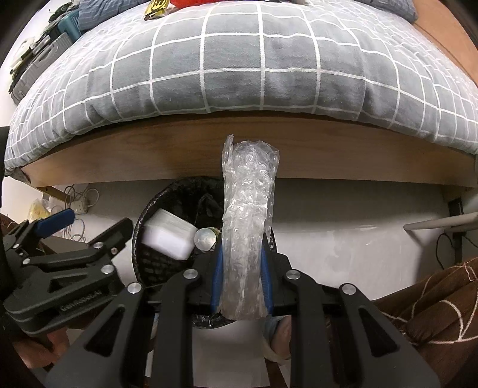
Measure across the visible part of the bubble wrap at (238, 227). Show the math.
Physical size: about 3.3 cm
Edges: (222, 226), (270, 230)
Size in pixels = sqrt((270 - 222)^2 + (230 - 226)^2) = 48 px
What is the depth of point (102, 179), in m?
0.352
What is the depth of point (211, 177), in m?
0.342
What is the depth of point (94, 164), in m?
0.276
